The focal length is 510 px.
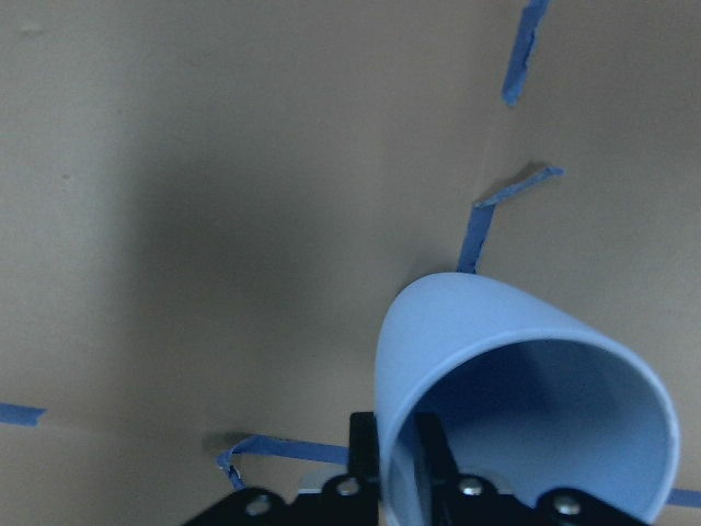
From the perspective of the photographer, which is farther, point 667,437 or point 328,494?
point 667,437

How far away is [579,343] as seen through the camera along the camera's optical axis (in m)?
0.17

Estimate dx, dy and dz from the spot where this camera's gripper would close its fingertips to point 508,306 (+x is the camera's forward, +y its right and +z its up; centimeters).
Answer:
(0.7, 3.9, 4.4)

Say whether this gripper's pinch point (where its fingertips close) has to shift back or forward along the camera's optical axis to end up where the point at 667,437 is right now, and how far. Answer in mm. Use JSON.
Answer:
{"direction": "back", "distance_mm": 20}

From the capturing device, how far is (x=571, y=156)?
22.0 cm

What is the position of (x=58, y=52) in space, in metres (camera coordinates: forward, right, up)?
(0.197, -0.115, 0.083)

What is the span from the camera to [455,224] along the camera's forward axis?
22.4 cm

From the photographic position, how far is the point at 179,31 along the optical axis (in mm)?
197

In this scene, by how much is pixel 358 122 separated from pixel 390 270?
6.5 centimetres

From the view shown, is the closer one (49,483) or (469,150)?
(469,150)

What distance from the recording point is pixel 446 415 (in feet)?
0.72

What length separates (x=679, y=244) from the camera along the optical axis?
0.23m

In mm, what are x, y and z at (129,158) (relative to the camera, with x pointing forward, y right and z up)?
(208, -92, 44)

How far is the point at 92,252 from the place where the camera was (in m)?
0.22

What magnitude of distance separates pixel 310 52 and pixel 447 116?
0.202 ft

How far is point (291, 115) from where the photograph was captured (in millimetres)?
208

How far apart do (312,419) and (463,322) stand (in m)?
0.12

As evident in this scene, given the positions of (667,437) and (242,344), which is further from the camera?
(242,344)

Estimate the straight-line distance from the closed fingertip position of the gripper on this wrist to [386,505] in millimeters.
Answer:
28

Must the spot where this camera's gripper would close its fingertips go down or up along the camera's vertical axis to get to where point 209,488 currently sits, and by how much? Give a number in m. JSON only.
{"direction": "down", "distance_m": 0.052}

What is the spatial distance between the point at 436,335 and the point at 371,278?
7.7 centimetres

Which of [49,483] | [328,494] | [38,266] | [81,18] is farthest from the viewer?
[49,483]

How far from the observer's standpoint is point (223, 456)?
9.66 inches

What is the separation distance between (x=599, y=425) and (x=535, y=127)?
122 millimetres

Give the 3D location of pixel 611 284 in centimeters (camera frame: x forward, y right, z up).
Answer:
(23.6, 12.0, -0.9)

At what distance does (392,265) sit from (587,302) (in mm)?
94

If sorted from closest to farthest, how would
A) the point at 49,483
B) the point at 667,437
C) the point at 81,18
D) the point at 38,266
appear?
the point at 667,437, the point at 81,18, the point at 38,266, the point at 49,483
